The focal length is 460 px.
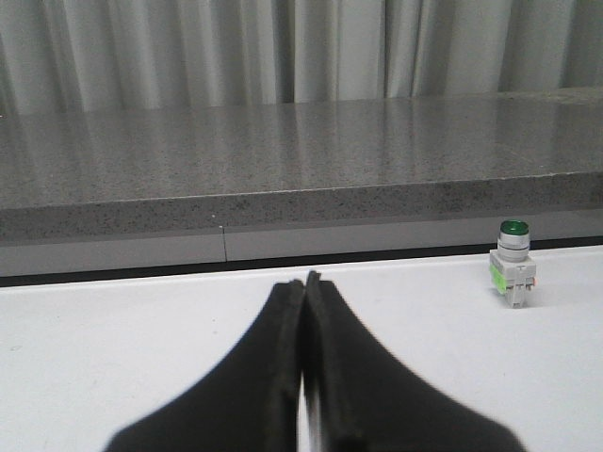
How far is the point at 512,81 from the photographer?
46.85 inches

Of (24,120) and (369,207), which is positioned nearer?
(369,207)

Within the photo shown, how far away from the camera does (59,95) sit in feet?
3.703

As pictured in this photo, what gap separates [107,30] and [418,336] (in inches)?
39.21

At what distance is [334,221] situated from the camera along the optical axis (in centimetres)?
52.8

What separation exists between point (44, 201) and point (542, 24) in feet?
3.800

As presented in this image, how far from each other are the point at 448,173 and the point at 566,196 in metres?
0.131

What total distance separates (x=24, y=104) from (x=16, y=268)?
71.5 cm

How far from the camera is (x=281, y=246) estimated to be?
54.7cm

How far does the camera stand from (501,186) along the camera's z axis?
1.697 ft

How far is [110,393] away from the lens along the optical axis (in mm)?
369

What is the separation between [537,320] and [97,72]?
1.036 meters

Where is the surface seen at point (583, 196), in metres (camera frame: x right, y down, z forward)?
(0.318, -0.010, 0.526)

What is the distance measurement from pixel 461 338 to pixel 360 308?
0.098 m

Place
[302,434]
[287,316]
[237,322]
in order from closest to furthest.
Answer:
[287,316] < [302,434] < [237,322]

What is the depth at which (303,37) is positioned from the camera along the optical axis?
1.051 meters

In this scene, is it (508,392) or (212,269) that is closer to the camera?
(508,392)

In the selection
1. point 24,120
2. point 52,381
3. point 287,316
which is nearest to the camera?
point 287,316

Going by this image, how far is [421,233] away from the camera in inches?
21.57

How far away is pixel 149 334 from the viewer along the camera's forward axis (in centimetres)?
43.7

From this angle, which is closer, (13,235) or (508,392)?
(508,392)

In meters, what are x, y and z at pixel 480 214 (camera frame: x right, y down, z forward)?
(0.205, 0.010, 0.532)

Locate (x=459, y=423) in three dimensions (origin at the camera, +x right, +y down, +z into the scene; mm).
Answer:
(21, 29, 61)
